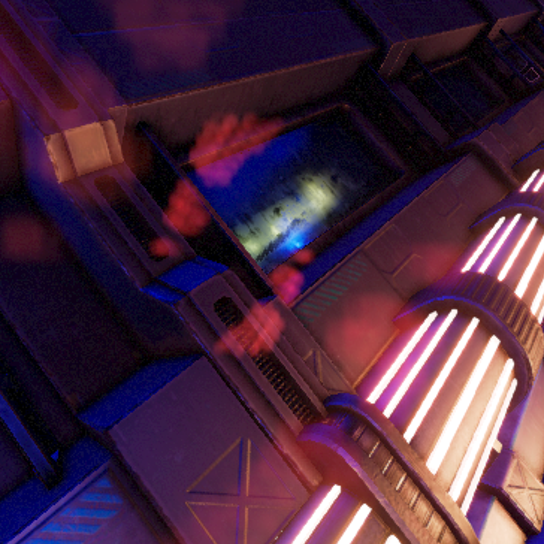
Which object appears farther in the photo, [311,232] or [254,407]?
[311,232]

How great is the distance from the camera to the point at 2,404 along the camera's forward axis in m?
1.96

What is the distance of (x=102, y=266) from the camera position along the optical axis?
2.38 metres

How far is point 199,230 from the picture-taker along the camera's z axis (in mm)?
3634

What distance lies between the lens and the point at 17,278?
2.40 meters

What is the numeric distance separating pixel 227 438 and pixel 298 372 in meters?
0.47

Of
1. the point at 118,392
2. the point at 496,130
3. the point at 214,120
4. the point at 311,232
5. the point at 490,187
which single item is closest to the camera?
the point at 118,392

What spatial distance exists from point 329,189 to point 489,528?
10.7ft

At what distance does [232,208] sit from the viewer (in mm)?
4195

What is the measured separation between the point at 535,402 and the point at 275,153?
3.37 m

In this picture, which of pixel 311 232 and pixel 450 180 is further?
pixel 450 180

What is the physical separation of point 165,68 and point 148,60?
129 millimetres

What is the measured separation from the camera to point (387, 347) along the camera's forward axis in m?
3.35

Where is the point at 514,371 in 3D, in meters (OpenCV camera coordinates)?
(1.51, 0.61, 3.13)

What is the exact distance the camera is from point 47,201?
8.03 feet

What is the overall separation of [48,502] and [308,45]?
4632 millimetres

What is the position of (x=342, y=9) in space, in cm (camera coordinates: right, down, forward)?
(86, -326, 585)

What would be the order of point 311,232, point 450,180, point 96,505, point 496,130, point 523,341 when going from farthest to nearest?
point 496,130 → point 450,180 → point 311,232 → point 523,341 → point 96,505

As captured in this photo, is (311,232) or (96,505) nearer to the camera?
(96,505)

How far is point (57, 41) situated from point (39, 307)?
5.52 ft

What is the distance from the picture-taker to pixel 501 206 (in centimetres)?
459

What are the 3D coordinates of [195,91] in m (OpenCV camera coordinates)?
(-0.60, -1.38, 3.56)

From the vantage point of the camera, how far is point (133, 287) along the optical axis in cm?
227
